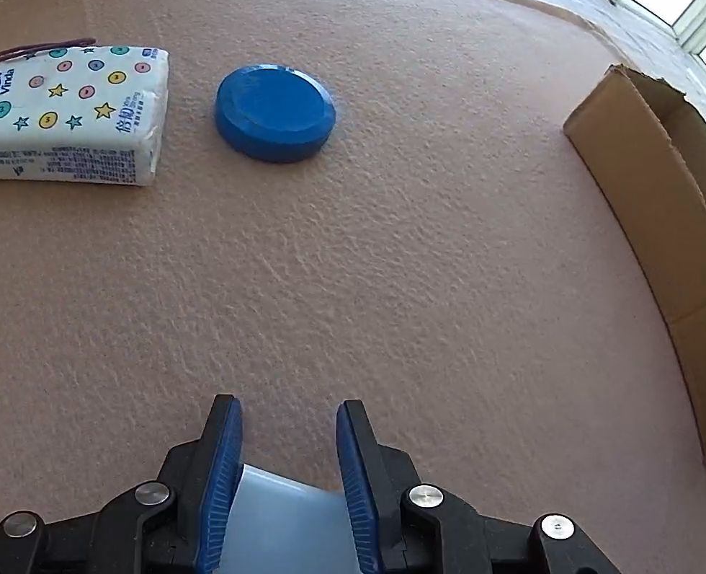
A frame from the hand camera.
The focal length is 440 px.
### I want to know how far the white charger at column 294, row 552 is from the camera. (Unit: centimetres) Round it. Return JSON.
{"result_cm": 9}

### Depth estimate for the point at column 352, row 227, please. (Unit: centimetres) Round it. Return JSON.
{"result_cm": 17}

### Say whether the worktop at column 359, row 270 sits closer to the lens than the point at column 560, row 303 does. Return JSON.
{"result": true}

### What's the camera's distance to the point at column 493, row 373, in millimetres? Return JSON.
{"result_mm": 164}

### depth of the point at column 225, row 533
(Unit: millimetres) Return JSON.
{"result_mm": 89}

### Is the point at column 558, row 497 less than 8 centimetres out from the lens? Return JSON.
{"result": false}

